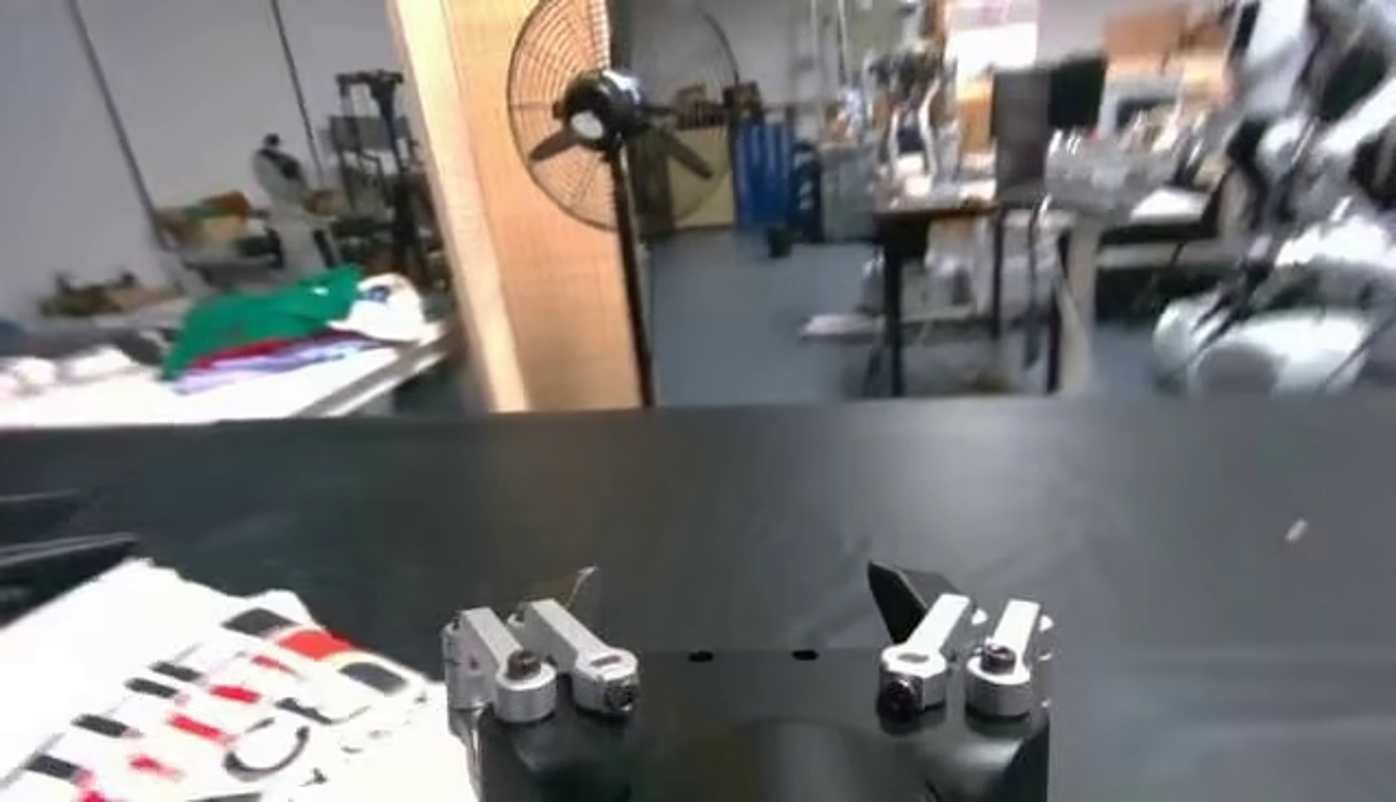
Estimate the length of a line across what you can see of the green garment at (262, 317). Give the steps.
Real span ≈ 26.4 cm
Endpoints: (175, 345), (356, 288)
Apparent span = √((356 - 175)² + (345 - 288)²) = 190 px
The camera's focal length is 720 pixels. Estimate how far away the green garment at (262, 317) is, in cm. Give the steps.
Depth = focal length · real span / apparent span = 720 · 26.4 / 190 = 100.0 cm
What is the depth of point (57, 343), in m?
1.359
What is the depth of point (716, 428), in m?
0.614
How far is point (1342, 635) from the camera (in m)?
0.319
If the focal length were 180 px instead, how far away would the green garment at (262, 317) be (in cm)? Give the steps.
Depth = focal length · real span / apparent span = 180 · 26.4 / 190 = 25.0 cm
